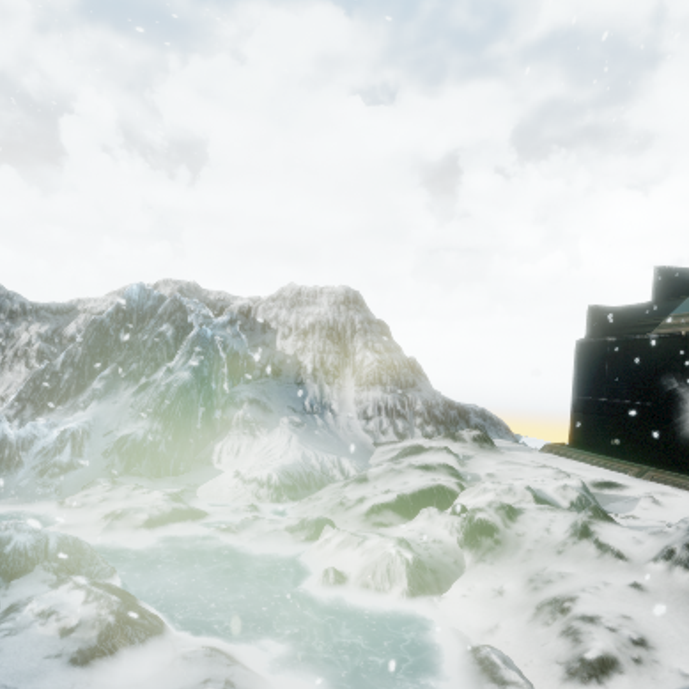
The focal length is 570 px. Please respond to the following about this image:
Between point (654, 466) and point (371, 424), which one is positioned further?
point (371, 424)

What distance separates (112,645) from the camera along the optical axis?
4.94 meters

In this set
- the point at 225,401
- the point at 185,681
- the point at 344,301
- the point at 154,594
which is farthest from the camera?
the point at 344,301

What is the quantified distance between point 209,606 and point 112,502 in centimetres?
424

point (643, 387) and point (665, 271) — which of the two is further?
point (665, 271)

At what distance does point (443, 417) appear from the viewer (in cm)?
1670

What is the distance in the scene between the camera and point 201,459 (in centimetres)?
1341

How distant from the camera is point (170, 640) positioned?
17.4 ft

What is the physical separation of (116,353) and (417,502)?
10.8m

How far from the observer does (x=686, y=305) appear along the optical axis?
12.9 metres

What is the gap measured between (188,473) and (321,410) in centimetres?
460

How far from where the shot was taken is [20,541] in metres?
6.27

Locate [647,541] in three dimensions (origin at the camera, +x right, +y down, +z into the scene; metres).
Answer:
(3.43, 2.26, 6.48)

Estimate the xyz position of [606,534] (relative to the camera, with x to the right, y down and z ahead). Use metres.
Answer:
(3.10, 2.29, 6.77)

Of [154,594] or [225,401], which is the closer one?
[154,594]

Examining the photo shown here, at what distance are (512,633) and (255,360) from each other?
43.5 feet

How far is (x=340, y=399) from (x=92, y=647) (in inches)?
476

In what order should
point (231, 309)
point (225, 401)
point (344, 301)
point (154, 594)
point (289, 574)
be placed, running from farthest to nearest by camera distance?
point (231, 309), point (344, 301), point (225, 401), point (289, 574), point (154, 594)

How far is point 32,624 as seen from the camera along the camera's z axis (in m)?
5.02

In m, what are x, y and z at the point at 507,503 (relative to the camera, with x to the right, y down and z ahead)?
(2.27, 2.28, 7.95)

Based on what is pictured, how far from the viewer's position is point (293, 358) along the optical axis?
17.8 meters

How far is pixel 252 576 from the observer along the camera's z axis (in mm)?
7711

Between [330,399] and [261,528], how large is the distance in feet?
25.4
